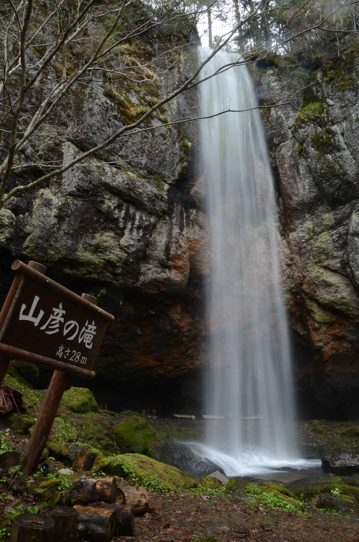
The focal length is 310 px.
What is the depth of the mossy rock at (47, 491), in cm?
299.0
